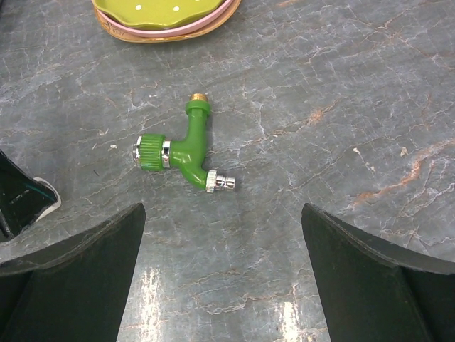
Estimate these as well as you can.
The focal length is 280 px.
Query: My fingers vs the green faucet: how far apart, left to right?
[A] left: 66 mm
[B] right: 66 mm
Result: [A]
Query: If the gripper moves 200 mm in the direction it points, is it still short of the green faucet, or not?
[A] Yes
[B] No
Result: [B]
